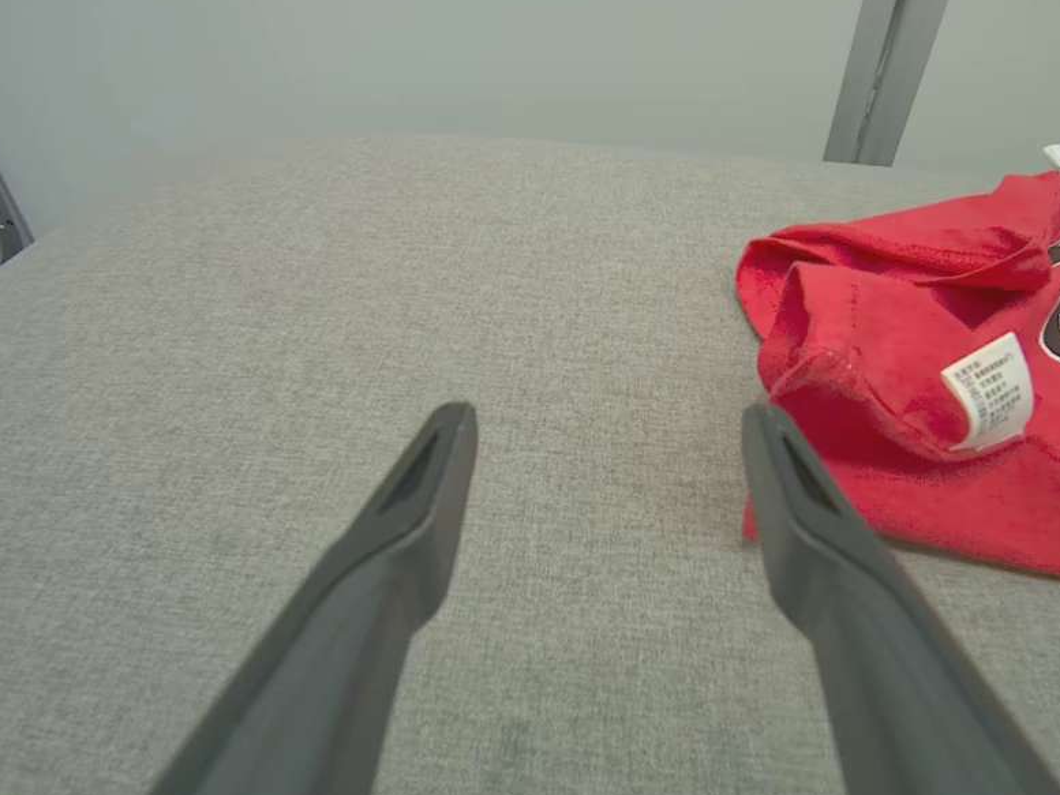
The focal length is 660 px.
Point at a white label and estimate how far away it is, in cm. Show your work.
Location: (987, 378)
Edge pixels: (981, 349), (997, 444)
Size in pixels = √((997 - 981)² + (444 - 349)²) = 96 px
Actual size ≈ 2.7 cm
Depth = focal length · actual size / size in pixels = 660 · 2.7 / 96 = 18.6 cm
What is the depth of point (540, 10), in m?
0.64
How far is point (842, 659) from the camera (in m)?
0.07
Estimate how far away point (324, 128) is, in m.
0.72
